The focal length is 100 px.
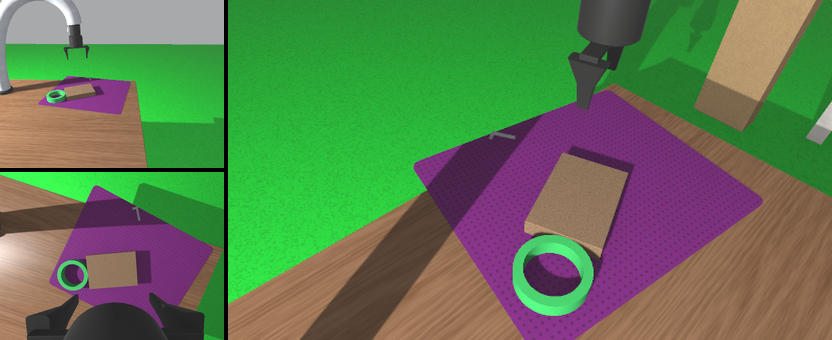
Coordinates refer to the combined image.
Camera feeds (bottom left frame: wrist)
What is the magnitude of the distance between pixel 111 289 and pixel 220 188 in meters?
1.697

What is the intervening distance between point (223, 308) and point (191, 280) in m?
1.562

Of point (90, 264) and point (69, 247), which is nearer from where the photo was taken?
point (90, 264)

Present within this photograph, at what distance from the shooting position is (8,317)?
0.365 meters

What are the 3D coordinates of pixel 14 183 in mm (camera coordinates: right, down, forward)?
(-318, -237, 319)

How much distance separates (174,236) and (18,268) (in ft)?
1.808

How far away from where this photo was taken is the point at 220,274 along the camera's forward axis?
119.6 centimetres

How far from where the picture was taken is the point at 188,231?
1157 millimetres

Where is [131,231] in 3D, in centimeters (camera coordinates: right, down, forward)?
(6.5, -8.0, 32.3)

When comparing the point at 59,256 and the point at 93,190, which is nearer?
the point at 93,190

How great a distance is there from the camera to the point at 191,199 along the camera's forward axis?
1.122 m

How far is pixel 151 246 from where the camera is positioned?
0.326 metres

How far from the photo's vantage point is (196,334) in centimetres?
6.5

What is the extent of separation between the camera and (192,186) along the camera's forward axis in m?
1.109

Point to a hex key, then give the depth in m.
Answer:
(137, 212), 0.312 m

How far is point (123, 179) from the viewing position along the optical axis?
1120 millimetres

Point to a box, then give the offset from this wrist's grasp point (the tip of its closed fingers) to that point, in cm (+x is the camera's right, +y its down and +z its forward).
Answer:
(112,270), offset (-0.2, -1.1, 17.9)

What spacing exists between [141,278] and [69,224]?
0.307 metres

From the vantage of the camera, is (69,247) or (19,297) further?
(19,297)
